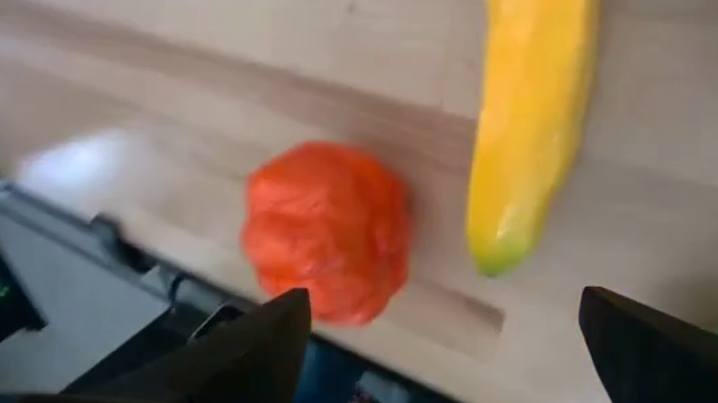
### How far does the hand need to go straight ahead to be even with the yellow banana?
approximately 3.1 cm

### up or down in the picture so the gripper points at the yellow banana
up

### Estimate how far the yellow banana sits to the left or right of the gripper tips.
right: 2.7 cm

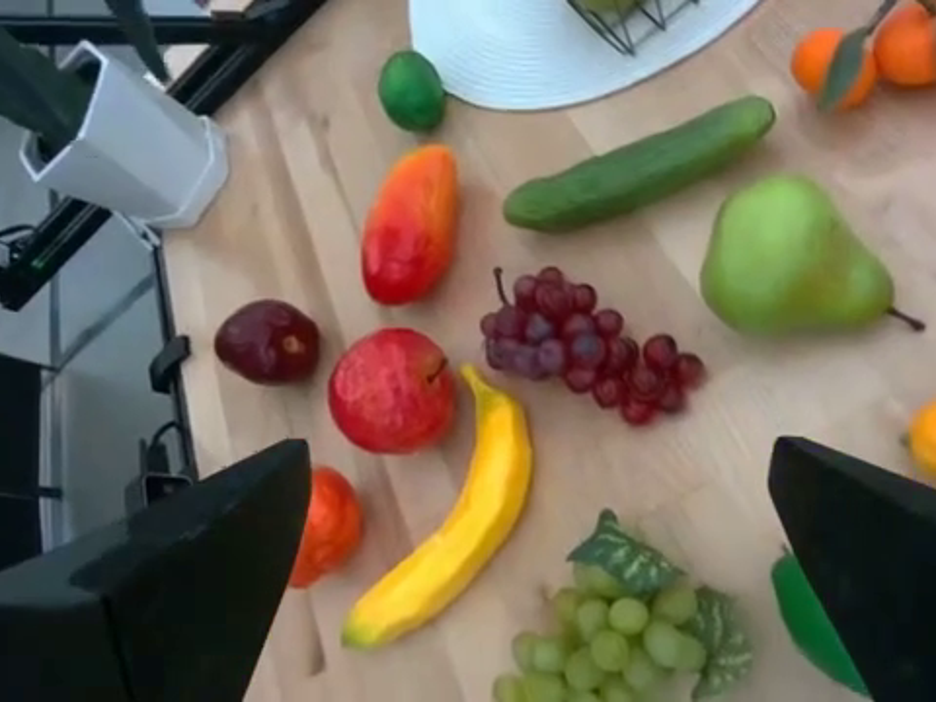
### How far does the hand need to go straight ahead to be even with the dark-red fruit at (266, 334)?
approximately 34.3 cm

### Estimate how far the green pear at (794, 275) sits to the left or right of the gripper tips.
right: 13.1 cm

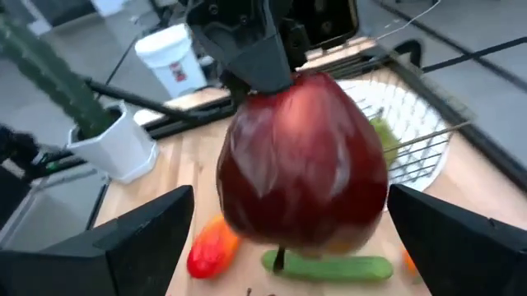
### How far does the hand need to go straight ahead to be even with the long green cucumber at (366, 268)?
approximately 15.4 cm

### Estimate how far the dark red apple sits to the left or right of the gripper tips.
right: 0.4 cm

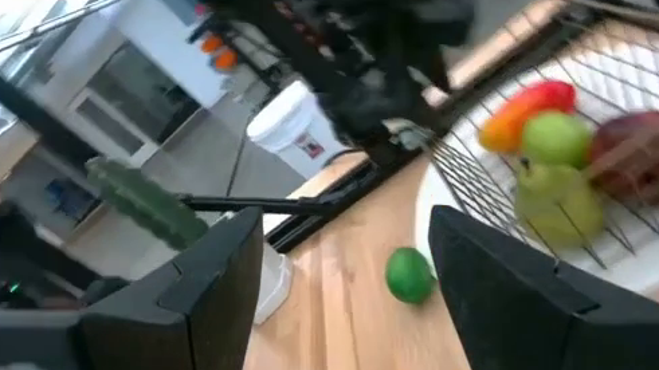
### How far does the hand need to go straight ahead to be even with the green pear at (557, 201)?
approximately 23.9 cm

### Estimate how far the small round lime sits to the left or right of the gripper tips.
right: 10.5 cm

